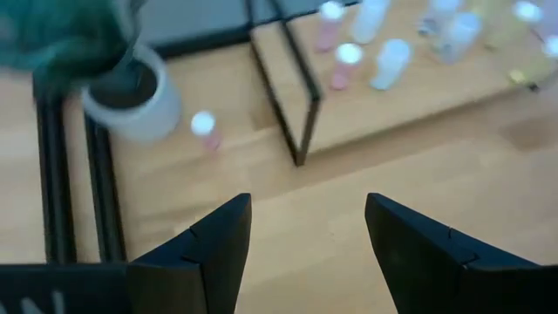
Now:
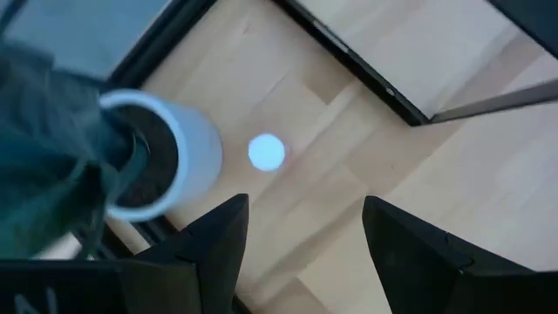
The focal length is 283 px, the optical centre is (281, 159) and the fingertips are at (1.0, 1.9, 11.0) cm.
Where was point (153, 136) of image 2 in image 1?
[143, 83]
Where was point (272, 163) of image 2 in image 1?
[203, 130]
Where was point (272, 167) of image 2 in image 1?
[202, 133]
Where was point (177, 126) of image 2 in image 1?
[161, 88]
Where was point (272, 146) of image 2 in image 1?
[207, 119]
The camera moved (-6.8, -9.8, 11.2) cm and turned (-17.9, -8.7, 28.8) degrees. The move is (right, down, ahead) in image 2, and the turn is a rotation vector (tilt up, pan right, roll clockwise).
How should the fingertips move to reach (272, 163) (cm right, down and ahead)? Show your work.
In image 1: (203, 130)
Lens distortion: small
Without the rotation = (203, 130) rotated by (17.9, 8.7, -28.8) degrees = (216, 74)
Disparity in y = 74 - 163 = -89 px
Pixels from centre = 74 - 159 = -85 px
Depth = (focal length × move down - pixels from centre × move ahead) / disparity = (283 × (-9.8) - (-85) × 11.2) / (-89) = (-2773.4 - (-952)) / (-89) = -1821.4 / (-89) = 20.5 cm
Right of the camera = (x - centre x) × depth / focal length = (272 - 281) × 20.5 / 283 = -0.7 cm
Down from the camera = (y - centre y) × depth / focal length = (163 - 159) × 20.5 / 283 = 0.3 cm
From the fingertips = (right, down, depth) - fingertips = (-0.7, 0.3, 20.5) - (1.0, 1.9, 11.0) = (-1.7, -1.6, 9.5) cm
Would the fingertips close on that exact spot? no
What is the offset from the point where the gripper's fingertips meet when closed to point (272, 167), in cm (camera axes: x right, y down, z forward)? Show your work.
In image 1: (202, 133)
Lens distortion: small
Without the rotation = (202, 133) rotated by (17.9, 8.7, -28.8) degrees = (217, 78)
Disparity in y = 78 - 167 = -89 px
Pixels from centre = 78 - 159 = -81 px
Depth = (focal length × move down - pixels from centre × move ahead) / disparity = (283 × (-9.8) - (-81) × 11.2) / (-89) = (-2773.4 - (-907.2)) / (-89) = -1866.2 / (-89) = 21.0 cm
Right of the camera = (x - centre x) × depth / focal length = (272 - 281) × 21.0 / 283 = -0.7 cm
Down from the camera = (y - centre y) × depth / focal length = (167 - 159) × 21.0 / 283 = 0.6 cm
From the fingertips = (right, down, depth) - fingertips = (-0.7, 0.6, 21.0) - (1.0, 1.9, 11.0) = (-1.7, -1.3, 10.0) cm
Would the fingertips close on that exact spot? no
